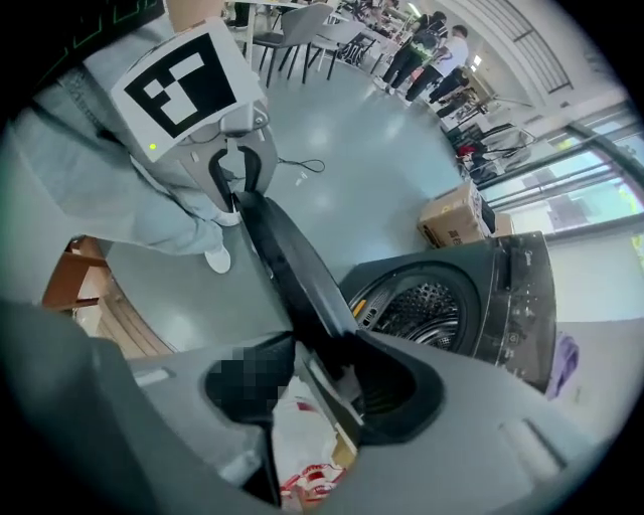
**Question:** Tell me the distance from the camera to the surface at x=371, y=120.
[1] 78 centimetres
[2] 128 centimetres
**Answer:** 2

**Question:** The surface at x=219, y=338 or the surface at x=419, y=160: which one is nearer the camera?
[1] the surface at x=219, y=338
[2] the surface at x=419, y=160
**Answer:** 1

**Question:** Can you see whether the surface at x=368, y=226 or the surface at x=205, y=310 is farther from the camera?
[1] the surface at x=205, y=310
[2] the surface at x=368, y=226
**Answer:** 2

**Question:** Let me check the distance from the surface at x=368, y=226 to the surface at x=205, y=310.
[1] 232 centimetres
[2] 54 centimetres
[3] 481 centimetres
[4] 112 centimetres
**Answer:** 4

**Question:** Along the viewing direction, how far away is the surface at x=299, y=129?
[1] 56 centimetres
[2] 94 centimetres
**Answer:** 2

